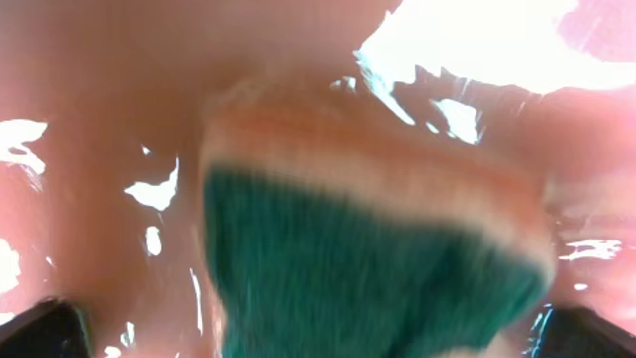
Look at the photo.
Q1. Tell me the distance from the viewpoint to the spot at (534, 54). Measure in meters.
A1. 0.068 meters

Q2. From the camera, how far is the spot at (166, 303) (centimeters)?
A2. 9.1 centimeters

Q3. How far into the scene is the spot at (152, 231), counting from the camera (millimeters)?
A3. 83 millimeters

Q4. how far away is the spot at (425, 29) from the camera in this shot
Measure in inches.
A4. 2.7 inches

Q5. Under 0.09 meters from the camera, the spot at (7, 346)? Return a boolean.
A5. true

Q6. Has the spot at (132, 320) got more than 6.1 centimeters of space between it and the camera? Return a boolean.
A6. true

